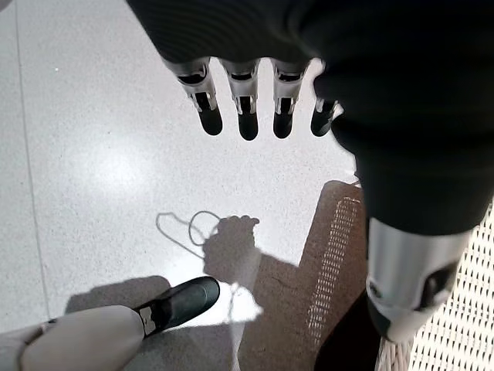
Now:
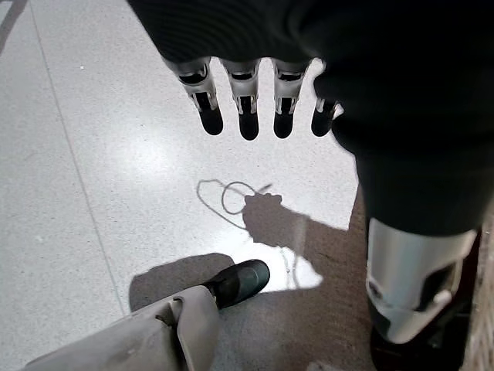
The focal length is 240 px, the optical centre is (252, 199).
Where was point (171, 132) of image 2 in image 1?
[138, 143]
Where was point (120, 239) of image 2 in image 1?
[61, 246]
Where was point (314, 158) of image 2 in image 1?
[276, 185]
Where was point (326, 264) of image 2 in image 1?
[278, 289]
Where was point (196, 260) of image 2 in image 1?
[142, 277]
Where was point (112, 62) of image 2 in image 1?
[88, 70]
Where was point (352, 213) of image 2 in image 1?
[307, 240]
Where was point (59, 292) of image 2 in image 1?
out of view
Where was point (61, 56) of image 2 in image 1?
[36, 56]
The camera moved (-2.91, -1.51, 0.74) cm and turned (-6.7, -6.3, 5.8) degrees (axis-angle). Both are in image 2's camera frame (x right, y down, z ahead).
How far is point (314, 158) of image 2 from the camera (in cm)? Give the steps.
Match in image 1: (276, 185)
Lens distortion: small
With the camera's turn undone = (276, 185) rotated by (6.7, 6.3, -5.8) degrees = (301, 152)
Shift in x = 301 - 314 = -13 px
Pixels from centre = 301 - 252 = 49 px
Depth = (focal length * move right - pixels from centre * move ahead) / shift = (240 * (-2.91) - 49 * 0.74) / (-13) = (-698.4 - 36.26) / (-13) = -734.66 / (-13) = 56.5 cm
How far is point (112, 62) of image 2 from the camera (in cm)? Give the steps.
Match in image 1: (88, 70)
Lens distortion: small
With the camera's turn undone = (88, 70) rotated by (6.7, 6.3, -5.8) degrees = (102, 59)
Shift in x = 102 - 112 = -10 px
Pixels from centre = 102 - 252 = -150 px
Depth = (focal length * move right - pixels from centre * move ahead) / shift = (240 * (-2.91) - (-150) * 0.74) / (-10) = (-698.4 - (-111)) / (-10) = -587.4 / (-10) = 58.7 cm
